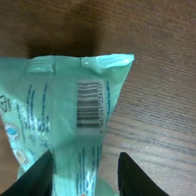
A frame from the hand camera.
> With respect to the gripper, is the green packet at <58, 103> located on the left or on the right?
left
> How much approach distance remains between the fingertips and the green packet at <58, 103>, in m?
0.005
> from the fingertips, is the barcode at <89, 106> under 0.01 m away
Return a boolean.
False
